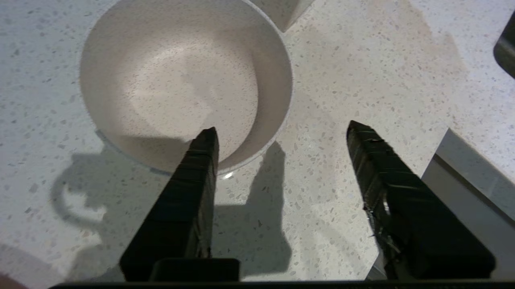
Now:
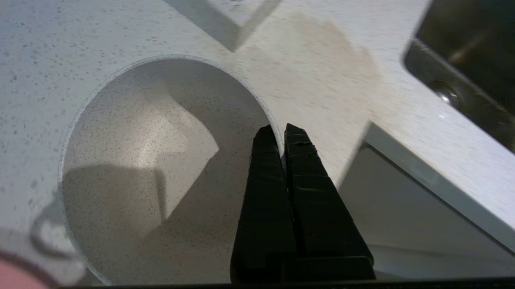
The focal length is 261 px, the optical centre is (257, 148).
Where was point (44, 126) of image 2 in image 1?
[48, 116]
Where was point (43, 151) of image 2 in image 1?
[45, 147]
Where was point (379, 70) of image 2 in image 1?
[464, 63]
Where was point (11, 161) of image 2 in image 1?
[7, 157]
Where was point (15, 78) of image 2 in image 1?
[17, 52]
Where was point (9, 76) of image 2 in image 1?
[11, 50]
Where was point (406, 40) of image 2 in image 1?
[501, 25]
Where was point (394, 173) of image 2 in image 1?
[463, 192]
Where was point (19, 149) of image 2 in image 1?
[17, 143]
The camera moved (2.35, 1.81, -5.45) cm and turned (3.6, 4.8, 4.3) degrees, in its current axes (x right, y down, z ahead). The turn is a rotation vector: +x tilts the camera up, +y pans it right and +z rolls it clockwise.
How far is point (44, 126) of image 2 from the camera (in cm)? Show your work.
Match in image 1: (48, 116)
Lens distortion: small
Without the rotation = (48, 116) rotated by (-3.6, -4.8, -4.3) degrees = (9, 148)
Parallax in x = 9 − 44 = -35 px
Pixels from centre = 9 − 257 = -248 px
Depth = (focal length × move right − pixels from centre × move ahead) ÷ parallax = (261 × 2.35 − (-248) × (-5.45)) ÷ (-35) = (613.35 − 1351.6) ÷ (-35) = -738.25 ÷ (-35) = 21.1 cm
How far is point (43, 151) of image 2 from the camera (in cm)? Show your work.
Match in image 1: (45, 147)
Lens distortion: small
Without the rotation = (45, 147) rotated by (-3.6, -4.8, -4.3) degrees = (6, 182)
Parallax in x = 6 − 43 = -37 px
Pixels from centre = 6 − 257 = -251 px
Depth = (focal length × move right − pixels from centre × move ahead) ÷ parallax = (261 × 2.35 − (-251) × (-5.45)) ÷ (-37) = (613.35 − 1367.95) ÷ (-37) = -754.6 ÷ (-37) = 20.4 cm
